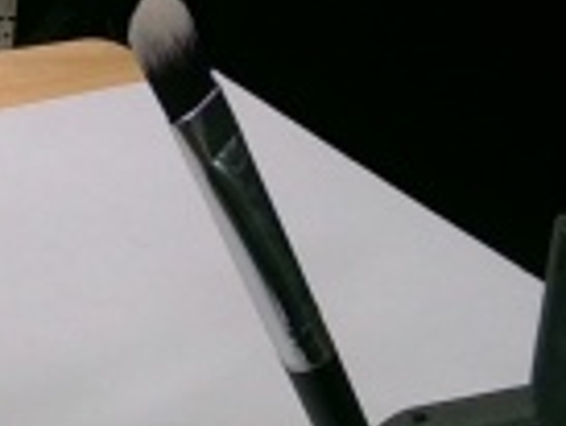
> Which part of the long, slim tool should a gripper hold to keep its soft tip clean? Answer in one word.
Handle
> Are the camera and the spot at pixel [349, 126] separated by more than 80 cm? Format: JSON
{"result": true}
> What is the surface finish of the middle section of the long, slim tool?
Shiny and metallic
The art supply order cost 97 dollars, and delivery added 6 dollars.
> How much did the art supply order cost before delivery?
The art supply order cost 97 dollars before delivery.
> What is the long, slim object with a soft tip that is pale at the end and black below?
It is a brush, like one used for makeup.
